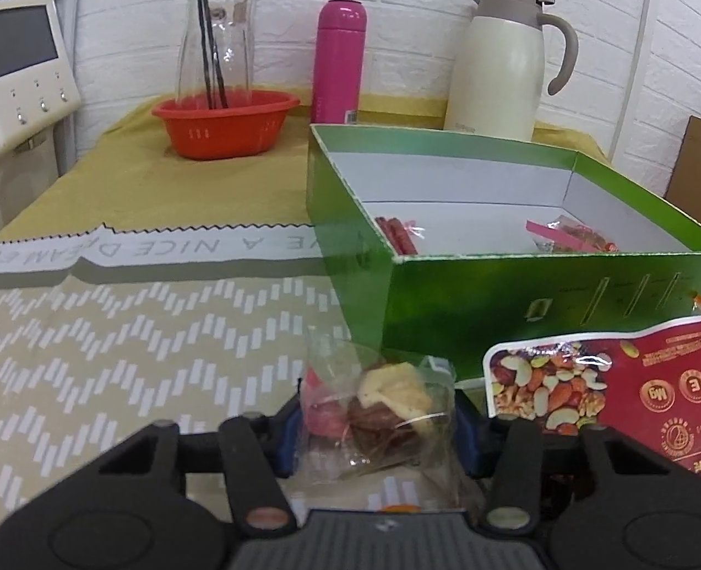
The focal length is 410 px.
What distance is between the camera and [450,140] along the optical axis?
1.090 ft

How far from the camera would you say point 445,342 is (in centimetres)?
16.6

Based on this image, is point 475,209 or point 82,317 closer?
point 82,317

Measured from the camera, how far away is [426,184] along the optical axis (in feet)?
1.155

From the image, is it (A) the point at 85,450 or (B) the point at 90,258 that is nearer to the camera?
(A) the point at 85,450

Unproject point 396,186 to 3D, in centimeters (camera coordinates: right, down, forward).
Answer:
(3.9, -8.6, 34.7)

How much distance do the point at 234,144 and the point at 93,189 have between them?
166 mm

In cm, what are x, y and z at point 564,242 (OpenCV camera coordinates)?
(14.5, -3.0, 25.2)

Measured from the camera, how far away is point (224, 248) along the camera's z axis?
0.898 feet

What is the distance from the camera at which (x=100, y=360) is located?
178 millimetres

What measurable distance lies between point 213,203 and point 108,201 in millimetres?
112

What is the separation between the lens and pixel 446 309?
0.156 metres

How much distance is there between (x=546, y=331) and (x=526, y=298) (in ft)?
0.103

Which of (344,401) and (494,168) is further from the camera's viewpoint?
(494,168)

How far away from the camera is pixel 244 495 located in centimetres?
6.5

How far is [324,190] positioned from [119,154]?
1.223 feet

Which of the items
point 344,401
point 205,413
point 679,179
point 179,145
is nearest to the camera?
point 344,401

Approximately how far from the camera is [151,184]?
36.9 cm

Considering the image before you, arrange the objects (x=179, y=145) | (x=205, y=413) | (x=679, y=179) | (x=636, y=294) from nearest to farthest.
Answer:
(x=205, y=413) → (x=636, y=294) → (x=179, y=145) → (x=679, y=179)

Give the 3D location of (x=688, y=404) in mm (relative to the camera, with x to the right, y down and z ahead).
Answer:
(121, 43, 107)

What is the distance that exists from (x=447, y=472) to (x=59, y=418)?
16.9 cm

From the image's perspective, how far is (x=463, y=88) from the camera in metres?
0.504

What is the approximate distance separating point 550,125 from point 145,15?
0.684 metres
